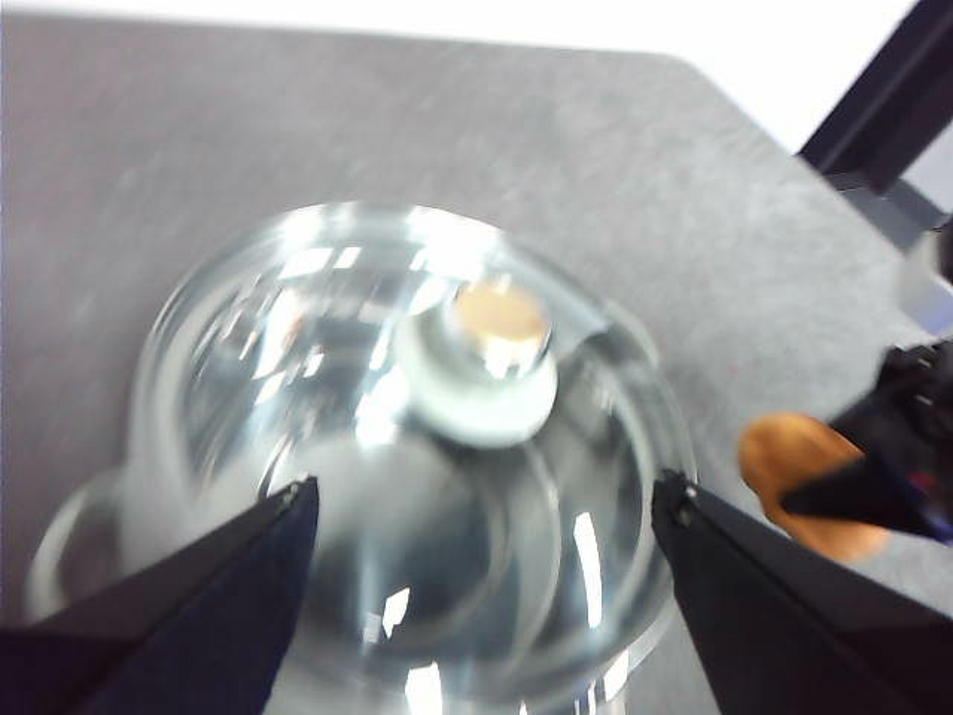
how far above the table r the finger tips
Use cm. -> 25.4 centimetres
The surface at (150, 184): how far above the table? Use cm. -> 0.0 centimetres
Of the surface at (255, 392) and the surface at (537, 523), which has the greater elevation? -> the surface at (255, 392)
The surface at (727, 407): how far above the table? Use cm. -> 0.0 centimetres
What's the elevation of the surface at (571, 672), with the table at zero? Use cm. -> 13.8 centimetres
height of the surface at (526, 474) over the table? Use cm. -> 4.8 centimetres
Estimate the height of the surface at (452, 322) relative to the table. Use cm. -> 19.4 centimetres
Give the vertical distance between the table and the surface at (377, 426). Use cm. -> 3.1 centimetres
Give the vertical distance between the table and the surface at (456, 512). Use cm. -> 2.2 centimetres
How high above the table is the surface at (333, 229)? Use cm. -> 14.0 centimetres
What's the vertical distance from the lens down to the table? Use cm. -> 36.5 centimetres
